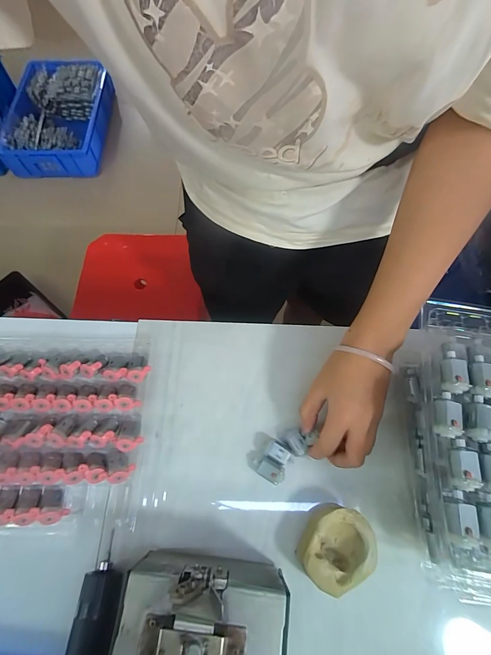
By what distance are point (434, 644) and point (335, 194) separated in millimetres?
427

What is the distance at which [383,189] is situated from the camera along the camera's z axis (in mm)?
345

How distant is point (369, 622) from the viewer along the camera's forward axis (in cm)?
31.1

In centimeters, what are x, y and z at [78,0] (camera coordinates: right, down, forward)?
(-8.3, -16.3, 16.5)

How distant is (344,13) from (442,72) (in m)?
0.063

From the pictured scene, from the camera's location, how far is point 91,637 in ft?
0.906

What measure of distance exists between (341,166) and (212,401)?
273 millimetres

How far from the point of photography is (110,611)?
28.7 centimetres

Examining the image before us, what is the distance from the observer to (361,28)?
15.4 centimetres

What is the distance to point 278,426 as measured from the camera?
37.6 cm

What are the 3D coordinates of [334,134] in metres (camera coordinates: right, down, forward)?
(0.060, -0.131, 0.225)

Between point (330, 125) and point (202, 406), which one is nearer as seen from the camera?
point (330, 125)

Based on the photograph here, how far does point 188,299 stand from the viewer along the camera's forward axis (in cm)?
79.0

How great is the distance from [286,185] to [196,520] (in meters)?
0.340

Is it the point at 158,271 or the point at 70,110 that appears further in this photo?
the point at 70,110

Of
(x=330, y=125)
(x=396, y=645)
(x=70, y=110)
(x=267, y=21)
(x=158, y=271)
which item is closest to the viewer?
(x=267, y=21)

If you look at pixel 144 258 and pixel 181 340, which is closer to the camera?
pixel 181 340

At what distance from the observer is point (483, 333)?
0.977ft

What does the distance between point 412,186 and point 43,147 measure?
1.888 m

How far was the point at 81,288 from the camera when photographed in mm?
795

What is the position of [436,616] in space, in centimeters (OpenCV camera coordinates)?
(17.5, 26.6, 30.5)

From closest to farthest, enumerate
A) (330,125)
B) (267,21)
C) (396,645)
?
(267,21), (330,125), (396,645)

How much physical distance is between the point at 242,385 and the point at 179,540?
170mm
